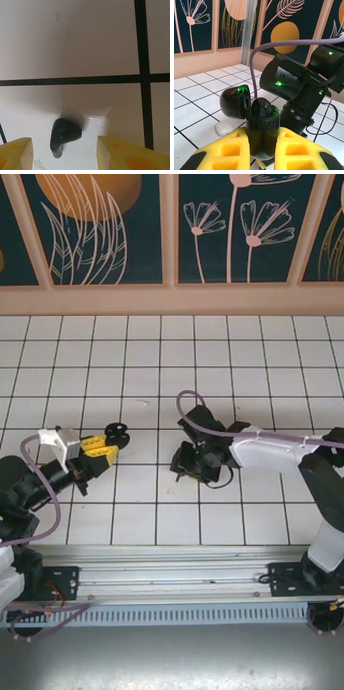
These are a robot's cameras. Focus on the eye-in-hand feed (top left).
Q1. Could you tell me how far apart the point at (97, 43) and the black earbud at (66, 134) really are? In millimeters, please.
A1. I'd say 50 mm.

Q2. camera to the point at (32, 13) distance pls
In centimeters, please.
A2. Maybe 8.7 cm.

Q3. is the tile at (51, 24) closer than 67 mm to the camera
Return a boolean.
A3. False

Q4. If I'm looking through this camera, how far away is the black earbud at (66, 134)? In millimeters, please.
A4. Maybe 99 mm.

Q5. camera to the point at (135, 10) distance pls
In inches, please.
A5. 2.9 in from the camera.

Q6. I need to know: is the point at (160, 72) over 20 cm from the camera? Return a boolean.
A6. False

